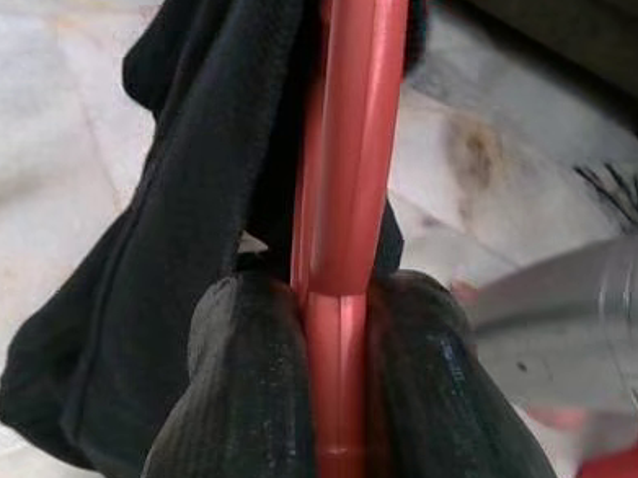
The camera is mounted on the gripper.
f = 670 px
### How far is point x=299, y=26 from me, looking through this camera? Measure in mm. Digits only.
94

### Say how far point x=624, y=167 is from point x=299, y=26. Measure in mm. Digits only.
1283

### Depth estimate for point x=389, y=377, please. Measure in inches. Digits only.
2.8

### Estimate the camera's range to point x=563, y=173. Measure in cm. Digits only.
120.1

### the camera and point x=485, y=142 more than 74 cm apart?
yes

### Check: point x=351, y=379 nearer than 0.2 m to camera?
yes

